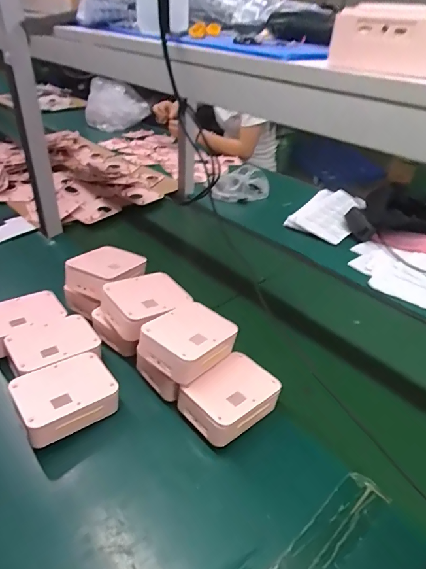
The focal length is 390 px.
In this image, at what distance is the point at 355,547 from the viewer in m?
0.446

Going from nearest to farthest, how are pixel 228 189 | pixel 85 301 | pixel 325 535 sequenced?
pixel 325 535 → pixel 85 301 → pixel 228 189

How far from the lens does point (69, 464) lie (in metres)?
0.545

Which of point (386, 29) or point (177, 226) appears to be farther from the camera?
point (177, 226)

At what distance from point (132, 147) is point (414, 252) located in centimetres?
114.5

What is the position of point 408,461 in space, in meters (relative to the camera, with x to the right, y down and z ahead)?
(0.275, 0.249, 0.551)

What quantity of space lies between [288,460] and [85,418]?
0.294 m

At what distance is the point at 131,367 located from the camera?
630 mm

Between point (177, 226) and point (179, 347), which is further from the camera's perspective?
point (177, 226)

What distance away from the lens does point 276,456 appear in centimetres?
56.6

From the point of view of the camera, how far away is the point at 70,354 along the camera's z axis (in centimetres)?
61.0

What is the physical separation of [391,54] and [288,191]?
98.0 centimetres

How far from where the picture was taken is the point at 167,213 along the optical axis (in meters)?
1.250

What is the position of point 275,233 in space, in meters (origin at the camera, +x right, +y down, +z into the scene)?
(0.187, -0.152, 1.170)

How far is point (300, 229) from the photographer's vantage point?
1060 millimetres

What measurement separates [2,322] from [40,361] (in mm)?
124

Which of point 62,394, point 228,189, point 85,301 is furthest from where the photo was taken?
point 228,189

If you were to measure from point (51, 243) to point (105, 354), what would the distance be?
0.449 m

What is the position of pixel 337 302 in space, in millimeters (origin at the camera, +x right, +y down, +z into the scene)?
(268, 38, 839)

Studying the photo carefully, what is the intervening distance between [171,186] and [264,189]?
0.302 m

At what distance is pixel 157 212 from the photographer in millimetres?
1209

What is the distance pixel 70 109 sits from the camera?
212.0cm

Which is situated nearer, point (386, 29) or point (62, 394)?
point (386, 29)
